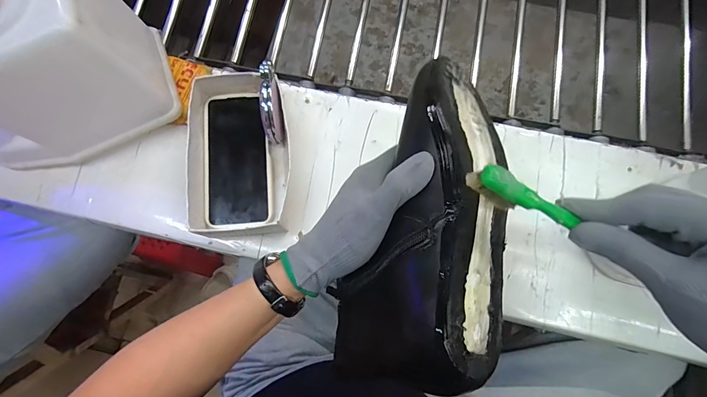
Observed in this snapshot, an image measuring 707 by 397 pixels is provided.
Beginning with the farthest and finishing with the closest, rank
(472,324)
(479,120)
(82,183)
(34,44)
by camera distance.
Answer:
(82,183)
(34,44)
(479,120)
(472,324)

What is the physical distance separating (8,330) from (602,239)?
2.434ft

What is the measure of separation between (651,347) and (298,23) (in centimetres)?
76.1

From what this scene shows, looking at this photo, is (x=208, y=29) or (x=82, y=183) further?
(x=208, y=29)

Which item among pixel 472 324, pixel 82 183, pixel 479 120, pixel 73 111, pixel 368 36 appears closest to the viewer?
pixel 472 324

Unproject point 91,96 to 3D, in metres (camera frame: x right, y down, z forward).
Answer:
(-0.296, -0.115, 0.421)

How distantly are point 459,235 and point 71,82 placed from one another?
418mm

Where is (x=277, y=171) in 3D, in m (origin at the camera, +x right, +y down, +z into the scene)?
(-0.095, -0.033, 0.464)

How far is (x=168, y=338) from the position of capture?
281 mm

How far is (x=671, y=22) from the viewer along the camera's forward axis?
555mm

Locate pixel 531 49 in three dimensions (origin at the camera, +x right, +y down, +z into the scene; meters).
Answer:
(0.342, -0.285, 0.716)

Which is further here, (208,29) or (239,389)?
(208,29)

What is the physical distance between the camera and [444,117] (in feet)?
0.851

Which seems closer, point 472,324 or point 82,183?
point 472,324

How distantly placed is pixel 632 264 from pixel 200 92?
1.461 ft

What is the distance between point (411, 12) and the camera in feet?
2.461

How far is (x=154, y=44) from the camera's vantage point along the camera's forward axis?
18.60 inches

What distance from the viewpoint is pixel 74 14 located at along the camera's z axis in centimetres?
32.7

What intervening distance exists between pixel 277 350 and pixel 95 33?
1.344ft

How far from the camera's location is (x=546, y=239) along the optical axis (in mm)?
436

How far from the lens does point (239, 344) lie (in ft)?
0.941

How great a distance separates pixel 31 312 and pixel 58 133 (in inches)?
11.87

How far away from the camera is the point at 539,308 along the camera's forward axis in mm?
421
